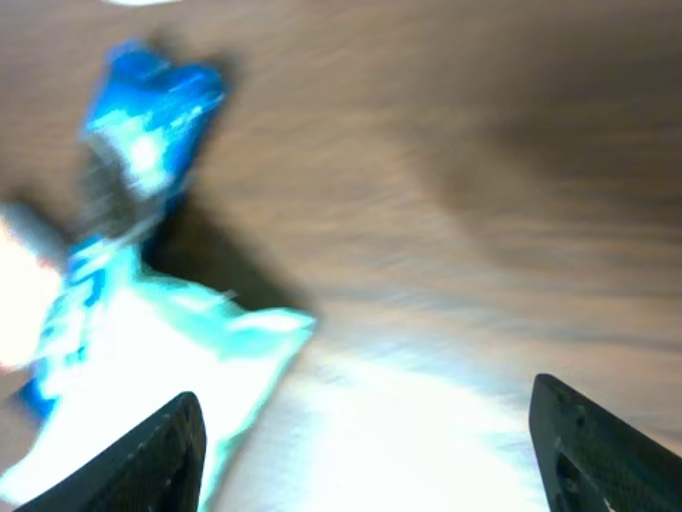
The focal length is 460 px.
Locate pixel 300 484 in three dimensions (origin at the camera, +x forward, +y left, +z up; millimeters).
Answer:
(198, 17, -98)

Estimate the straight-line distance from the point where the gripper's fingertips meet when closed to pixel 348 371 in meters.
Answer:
0.10

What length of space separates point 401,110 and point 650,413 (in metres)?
0.14

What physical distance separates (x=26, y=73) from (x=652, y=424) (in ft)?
1.09

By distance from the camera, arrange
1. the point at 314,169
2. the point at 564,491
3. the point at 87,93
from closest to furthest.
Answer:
1. the point at 564,491
2. the point at 314,169
3. the point at 87,93

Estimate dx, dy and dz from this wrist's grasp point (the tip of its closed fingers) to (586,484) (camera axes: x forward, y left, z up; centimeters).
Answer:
(-2.2, -3.7, -0.2)

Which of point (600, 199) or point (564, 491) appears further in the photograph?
point (600, 199)

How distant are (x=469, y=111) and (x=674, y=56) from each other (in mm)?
66

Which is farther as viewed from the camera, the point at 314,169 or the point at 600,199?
the point at 314,169

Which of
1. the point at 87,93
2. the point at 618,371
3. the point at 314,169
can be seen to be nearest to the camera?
the point at 618,371

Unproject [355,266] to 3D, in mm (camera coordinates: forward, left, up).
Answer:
(186, -6, -4)

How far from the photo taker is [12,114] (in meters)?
0.26

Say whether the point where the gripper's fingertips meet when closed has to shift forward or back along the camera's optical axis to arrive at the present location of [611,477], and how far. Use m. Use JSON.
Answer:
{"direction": "back", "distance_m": 0.031}

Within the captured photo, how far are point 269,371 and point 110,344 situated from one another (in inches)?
2.68

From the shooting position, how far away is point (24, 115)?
253mm

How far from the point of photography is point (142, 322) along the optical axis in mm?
194

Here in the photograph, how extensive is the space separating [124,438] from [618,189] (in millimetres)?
158

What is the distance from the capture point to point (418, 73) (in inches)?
6.88

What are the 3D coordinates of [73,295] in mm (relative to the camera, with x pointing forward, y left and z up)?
(202, 116, -17)

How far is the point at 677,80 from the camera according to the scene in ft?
0.47

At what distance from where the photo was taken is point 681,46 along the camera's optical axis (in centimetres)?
14.4

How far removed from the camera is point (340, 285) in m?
0.19

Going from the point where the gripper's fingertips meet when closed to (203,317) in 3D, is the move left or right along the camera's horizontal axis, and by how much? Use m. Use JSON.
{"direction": "left", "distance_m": 0.060}

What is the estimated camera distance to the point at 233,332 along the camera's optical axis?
192 millimetres

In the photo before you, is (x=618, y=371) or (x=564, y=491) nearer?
(x=564, y=491)

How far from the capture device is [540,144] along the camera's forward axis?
0.525 ft

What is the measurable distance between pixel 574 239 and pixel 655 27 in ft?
0.24
